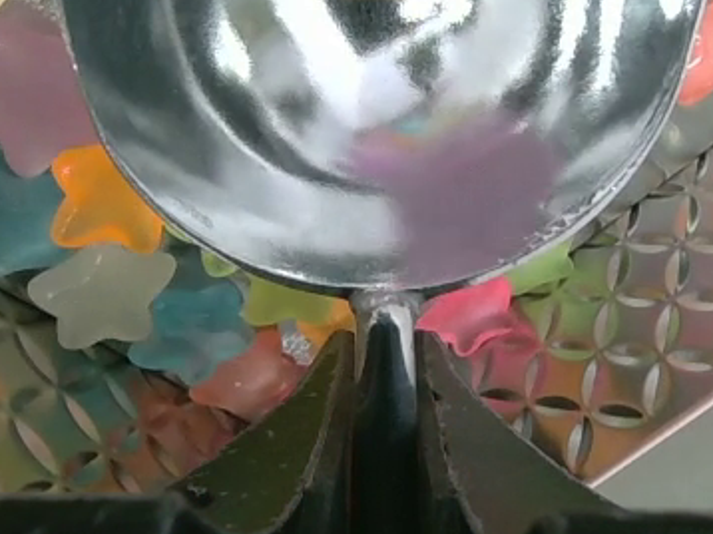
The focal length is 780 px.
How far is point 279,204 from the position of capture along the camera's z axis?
0.393 ft

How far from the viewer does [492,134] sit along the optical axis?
11.9 centimetres

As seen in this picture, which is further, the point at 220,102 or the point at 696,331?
the point at 696,331

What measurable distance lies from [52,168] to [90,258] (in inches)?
0.70

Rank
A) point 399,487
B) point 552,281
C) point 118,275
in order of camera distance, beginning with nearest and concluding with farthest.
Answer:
point 399,487 < point 118,275 < point 552,281

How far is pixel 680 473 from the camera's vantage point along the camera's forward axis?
0.877ft

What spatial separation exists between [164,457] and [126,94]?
0.245 ft

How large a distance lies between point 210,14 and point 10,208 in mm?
44

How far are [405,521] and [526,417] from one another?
0.066 meters

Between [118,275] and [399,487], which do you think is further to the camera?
[118,275]

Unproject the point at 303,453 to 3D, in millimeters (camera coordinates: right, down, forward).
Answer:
(-6, 21, 90)

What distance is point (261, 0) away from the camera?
10.6cm

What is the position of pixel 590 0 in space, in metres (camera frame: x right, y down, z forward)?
(0.034, -0.039, 0.110)

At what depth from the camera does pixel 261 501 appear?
0.248ft

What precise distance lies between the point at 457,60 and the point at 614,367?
0.256 ft

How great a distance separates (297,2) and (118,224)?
47 millimetres

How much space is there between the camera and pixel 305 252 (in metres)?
0.122

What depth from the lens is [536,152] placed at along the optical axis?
121 millimetres

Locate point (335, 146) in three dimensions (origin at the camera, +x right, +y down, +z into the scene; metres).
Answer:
(-0.003, -0.018, 0.118)

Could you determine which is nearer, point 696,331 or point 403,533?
point 403,533

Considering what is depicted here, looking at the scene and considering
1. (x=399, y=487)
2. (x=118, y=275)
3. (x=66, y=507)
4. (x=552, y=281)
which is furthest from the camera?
(x=552, y=281)

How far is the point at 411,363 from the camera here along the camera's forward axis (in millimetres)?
121

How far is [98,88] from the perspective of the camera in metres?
0.112
